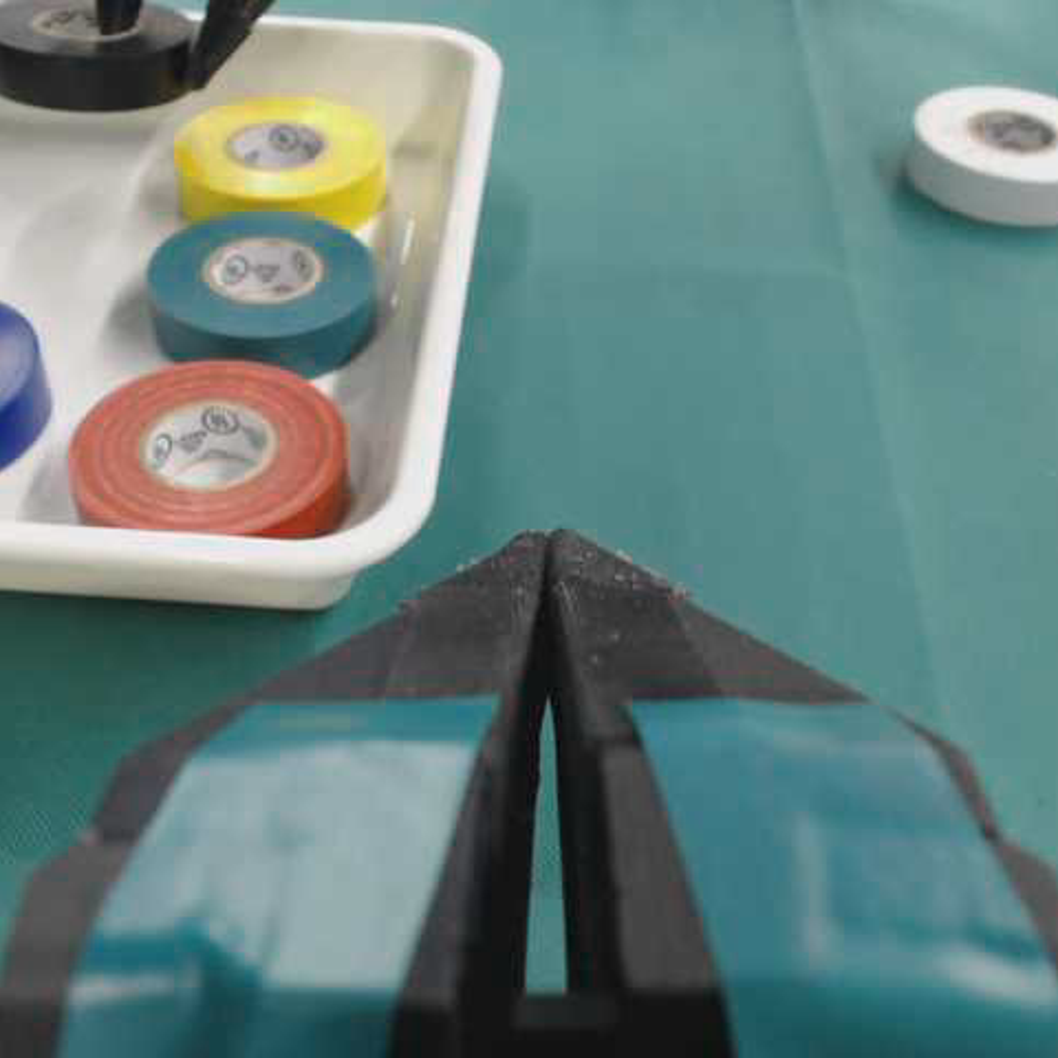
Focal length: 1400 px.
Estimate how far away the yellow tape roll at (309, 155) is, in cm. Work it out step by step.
Real size ≈ 6.8 cm
Edge pixels: (174, 156), (384, 165)
Size in pixels = √((384 - 174)² + (165 - 156)²) = 210 px
Depth = focal length × real size / size in pixels = 1400 × 6.8 / 210 = 45.3 cm
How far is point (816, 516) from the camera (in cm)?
37.4
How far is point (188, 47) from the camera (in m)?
0.446
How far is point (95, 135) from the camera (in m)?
0.512
